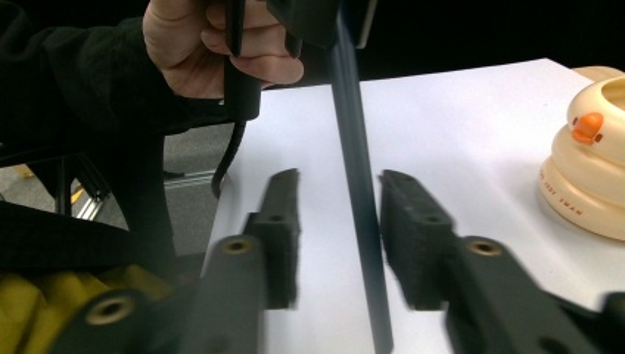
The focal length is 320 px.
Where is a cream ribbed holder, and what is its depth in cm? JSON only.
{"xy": [582, 170], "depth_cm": 23.6}
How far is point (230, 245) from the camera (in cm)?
7.2
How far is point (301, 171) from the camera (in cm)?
35.7
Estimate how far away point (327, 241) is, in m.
0.28
